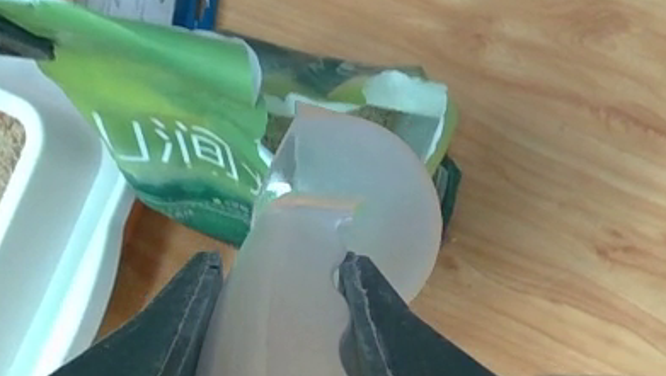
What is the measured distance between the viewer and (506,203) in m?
0.506

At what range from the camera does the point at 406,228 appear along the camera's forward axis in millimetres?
178

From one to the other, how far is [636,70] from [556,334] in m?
0.183

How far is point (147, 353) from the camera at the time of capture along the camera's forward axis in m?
0.092

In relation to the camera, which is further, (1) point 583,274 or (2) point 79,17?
(1) point 583,274

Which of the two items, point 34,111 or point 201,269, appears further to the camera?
point 34,111

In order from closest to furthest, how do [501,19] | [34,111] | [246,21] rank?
1. [34,111]
2. [501,19]
3. [246,21]

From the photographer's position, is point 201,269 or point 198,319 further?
point 201,269

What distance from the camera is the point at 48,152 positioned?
15.69 inches

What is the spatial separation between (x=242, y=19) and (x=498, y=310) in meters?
0.287

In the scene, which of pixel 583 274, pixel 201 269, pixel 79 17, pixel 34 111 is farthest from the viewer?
pixel 583 274

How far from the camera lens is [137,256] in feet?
1.811

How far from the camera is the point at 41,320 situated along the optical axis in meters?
0.437

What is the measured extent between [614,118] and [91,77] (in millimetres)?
354

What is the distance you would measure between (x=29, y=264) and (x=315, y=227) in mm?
320

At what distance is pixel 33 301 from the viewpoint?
0.431 metres

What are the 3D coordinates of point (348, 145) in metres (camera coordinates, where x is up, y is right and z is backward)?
(0.011, 0.003, -0.184)

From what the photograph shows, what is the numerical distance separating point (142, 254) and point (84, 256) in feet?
0.376

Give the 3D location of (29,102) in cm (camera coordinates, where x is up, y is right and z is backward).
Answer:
(4.8, -17.1, -39.8)

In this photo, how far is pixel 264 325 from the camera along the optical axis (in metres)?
0.110

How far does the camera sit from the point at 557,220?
498mm

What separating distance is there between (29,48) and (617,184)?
379 millimetres

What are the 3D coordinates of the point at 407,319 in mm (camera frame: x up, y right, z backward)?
(-19, 11, -107)
